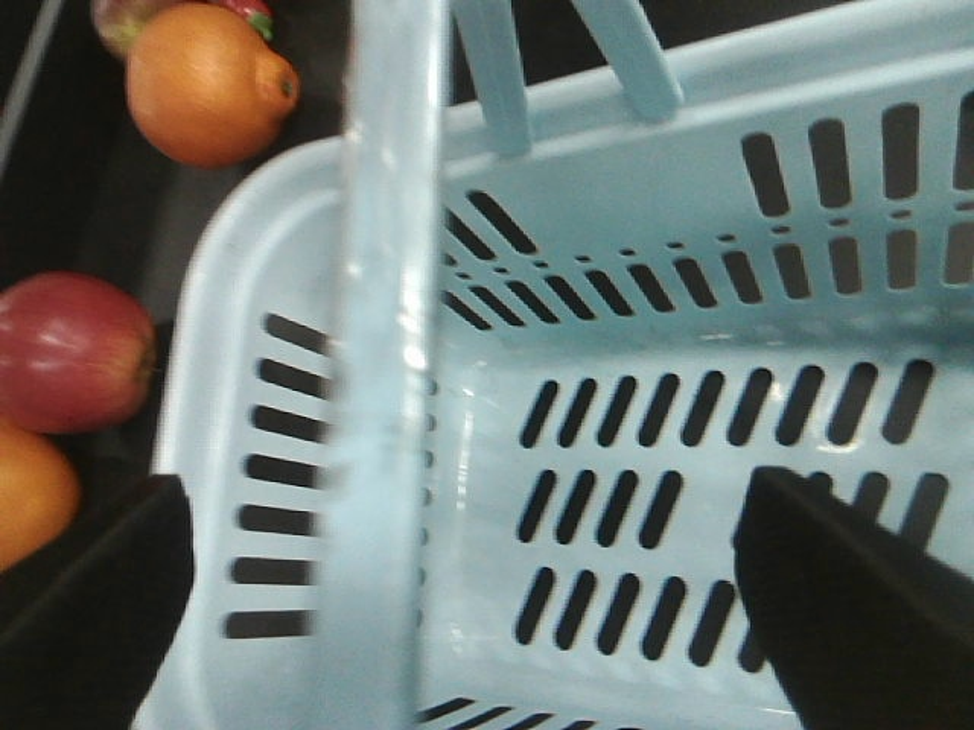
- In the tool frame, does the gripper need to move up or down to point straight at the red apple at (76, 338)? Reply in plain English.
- Move the gripper down.
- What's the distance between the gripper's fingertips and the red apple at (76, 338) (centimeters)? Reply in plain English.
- It's 36.0 cm.
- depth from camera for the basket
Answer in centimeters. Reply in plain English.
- Depth: 34.4 cm.
